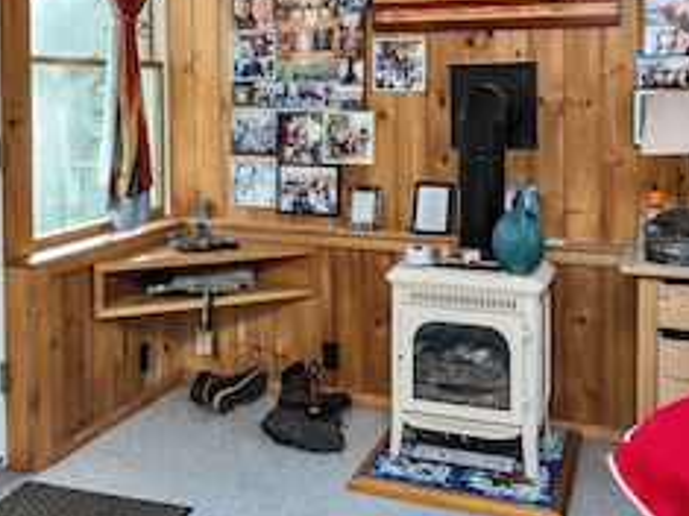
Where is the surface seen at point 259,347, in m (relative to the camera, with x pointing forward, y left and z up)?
(3.98, 0.40, -0.38)

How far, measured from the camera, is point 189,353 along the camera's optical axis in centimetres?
408

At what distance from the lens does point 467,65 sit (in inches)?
137

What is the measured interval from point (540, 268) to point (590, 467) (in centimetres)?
74

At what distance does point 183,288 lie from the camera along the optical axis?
355 centimetres

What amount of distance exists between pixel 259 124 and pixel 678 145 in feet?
5.97

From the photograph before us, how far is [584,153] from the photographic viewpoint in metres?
3.41

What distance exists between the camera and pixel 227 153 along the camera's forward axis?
393cm

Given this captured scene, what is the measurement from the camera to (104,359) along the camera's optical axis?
3.51 metres

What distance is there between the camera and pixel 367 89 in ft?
12.0

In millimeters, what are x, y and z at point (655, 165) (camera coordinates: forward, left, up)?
(3324, -1233, 385)

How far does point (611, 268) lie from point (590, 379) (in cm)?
47

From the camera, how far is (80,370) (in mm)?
3371

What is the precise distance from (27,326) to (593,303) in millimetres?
2168

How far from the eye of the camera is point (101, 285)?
11.0 feet

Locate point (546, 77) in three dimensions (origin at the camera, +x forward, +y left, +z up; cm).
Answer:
(340, -84, 76)
